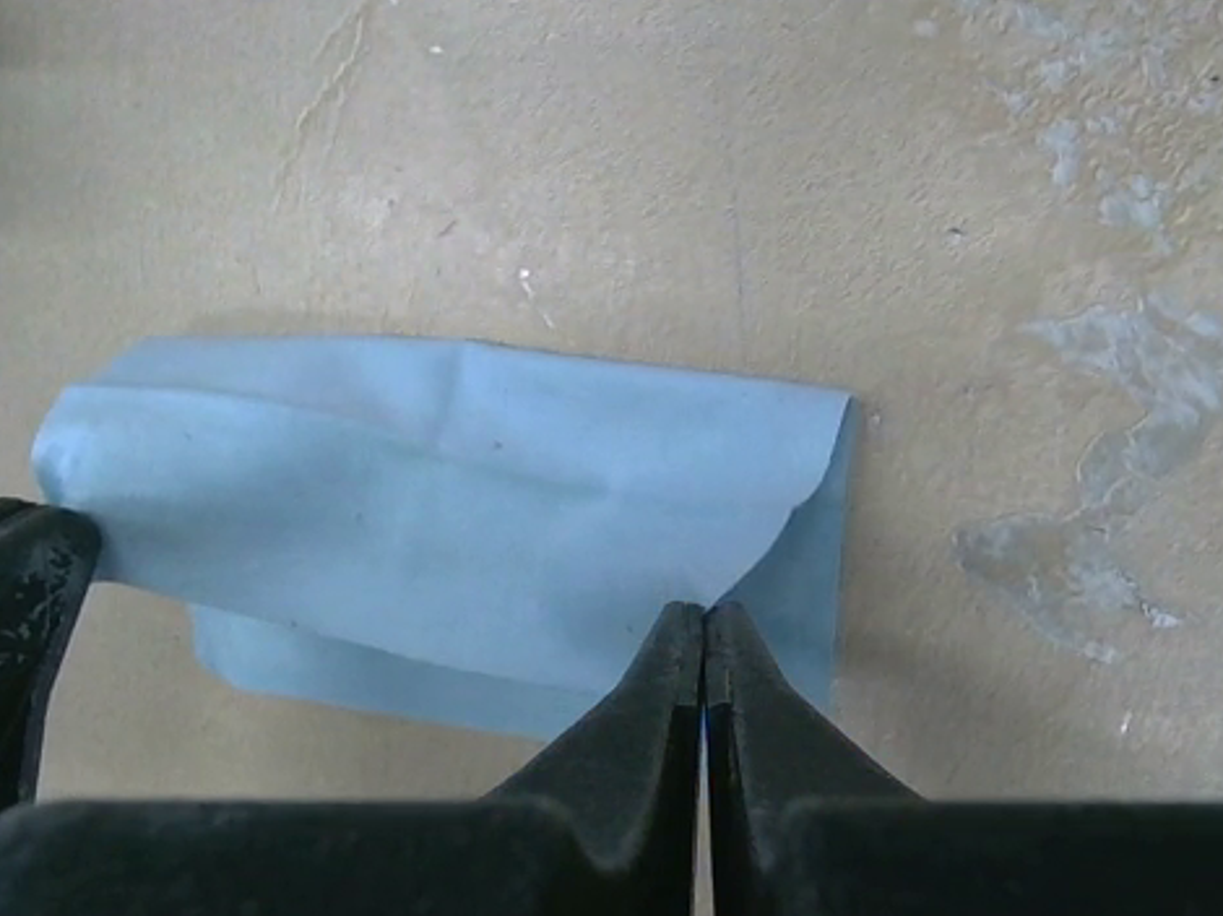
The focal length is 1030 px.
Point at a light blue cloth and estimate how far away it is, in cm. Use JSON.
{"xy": [402, 526], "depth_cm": 17.7}
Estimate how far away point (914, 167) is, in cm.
16.2
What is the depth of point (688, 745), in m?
0.097
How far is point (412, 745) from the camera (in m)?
0.210
